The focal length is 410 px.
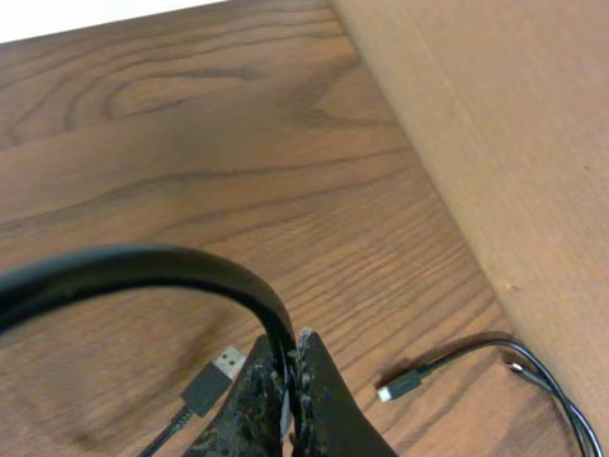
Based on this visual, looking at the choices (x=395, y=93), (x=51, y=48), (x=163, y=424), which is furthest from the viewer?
(x=395, y=93)

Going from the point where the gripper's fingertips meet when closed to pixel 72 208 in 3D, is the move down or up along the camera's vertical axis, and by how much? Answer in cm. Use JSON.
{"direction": "up", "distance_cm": 4.5}

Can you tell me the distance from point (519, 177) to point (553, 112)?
0.137ft

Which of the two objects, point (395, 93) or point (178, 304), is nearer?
point (178, 304)

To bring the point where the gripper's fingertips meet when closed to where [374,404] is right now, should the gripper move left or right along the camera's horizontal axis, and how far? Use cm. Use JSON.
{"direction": "right", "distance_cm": 4.6}

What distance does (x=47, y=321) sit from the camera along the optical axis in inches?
7.69

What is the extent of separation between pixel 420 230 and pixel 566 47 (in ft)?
0.43

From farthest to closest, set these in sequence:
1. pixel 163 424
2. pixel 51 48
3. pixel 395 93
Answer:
pixel 395 93, pixel 51 48, pixel 163 424

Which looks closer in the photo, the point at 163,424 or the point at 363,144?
the point at 163,424

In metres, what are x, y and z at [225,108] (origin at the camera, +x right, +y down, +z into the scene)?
(-0.051, -0.077, 0.261)

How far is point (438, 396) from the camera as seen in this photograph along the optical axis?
253 millimetres

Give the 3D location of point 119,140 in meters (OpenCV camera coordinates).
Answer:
(-0.107, -0.051, 0.233)

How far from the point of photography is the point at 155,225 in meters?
0.23

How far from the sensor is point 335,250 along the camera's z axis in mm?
258

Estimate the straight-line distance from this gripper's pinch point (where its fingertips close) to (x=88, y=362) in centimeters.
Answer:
14.6

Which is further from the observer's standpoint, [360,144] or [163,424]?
[360,144]

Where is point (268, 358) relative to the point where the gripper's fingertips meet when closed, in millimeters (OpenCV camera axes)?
(-1, -9, -14)

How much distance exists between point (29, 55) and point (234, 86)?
0.12 meters

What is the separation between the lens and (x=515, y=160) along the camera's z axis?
0.782 ft

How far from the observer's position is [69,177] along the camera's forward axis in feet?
0.71

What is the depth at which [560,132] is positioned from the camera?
21.2 centimetres

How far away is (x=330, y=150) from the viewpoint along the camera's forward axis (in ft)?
0.91

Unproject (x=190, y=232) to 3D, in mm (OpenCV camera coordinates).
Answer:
(-65, 2, 231)

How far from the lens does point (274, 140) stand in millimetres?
267

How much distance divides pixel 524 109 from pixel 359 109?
109 mm
